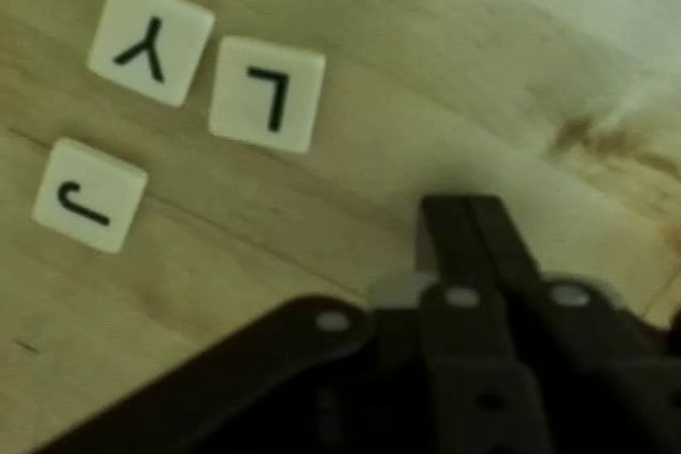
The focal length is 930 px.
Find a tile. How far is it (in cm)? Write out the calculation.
Pixel: (267, 76)
Opposite edges: (215, 83), (318, 105)
Apparent size = √((318 - 215)² + (105 - 83)²) = 105 px
Actual size ≈ 1.9 cm
Distance from the camera = focal length × actual size / apparent size = 930 × 1.9 / 105 = 16.8 cm
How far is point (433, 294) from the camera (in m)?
0.129
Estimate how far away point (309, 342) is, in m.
0.115
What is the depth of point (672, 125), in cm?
16.1
